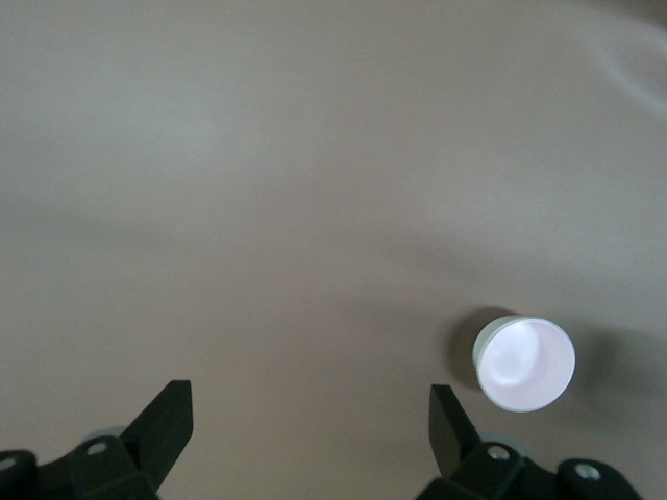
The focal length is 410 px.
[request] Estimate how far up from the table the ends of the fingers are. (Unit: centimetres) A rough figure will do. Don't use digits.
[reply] Thirty-four centimetres
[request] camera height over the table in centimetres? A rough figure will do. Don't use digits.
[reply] Fifty centimetres
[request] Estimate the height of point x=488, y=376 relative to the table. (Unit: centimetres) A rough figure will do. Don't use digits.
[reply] Three centimetres
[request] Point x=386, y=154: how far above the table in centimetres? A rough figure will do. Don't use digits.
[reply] Zero centimetres
